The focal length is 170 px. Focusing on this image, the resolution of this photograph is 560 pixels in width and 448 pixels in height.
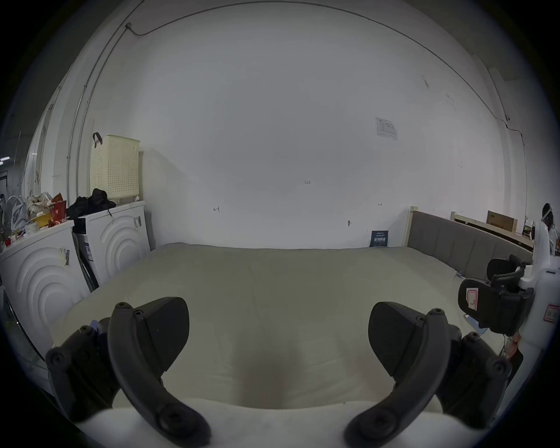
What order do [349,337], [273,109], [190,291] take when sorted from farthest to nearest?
1. [273,109]
2. [190,291]
3. [349,337]

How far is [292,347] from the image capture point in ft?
1.244

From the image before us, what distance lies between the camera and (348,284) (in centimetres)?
68.6

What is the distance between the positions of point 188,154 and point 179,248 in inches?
27.01

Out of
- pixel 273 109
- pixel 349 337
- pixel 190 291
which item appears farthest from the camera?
pixel 273 109

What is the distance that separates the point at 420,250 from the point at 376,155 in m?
0.805

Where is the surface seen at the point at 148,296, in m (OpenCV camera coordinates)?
(-0.547, 0.296, 0.497)

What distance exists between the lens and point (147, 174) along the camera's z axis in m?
1.024

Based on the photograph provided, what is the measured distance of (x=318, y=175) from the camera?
3.569 feet

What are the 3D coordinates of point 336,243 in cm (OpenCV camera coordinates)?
(42.6, 14.3, 120.6)

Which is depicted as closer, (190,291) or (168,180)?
(190,291)

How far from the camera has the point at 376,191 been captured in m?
1.126

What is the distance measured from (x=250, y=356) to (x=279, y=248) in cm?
82.7

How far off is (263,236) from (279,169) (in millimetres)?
482

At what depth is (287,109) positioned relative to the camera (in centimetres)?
96.8

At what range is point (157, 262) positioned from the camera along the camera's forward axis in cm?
78.5

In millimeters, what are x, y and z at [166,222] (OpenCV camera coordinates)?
(-908, -20, 1121)

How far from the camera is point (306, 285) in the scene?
69.2 cm

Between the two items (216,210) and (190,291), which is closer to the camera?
(190,291)

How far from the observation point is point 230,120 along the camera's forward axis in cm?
97.2

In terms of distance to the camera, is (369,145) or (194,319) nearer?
(194,319)

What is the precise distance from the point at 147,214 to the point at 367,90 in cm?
209.9

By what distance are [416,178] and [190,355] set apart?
5.953ft
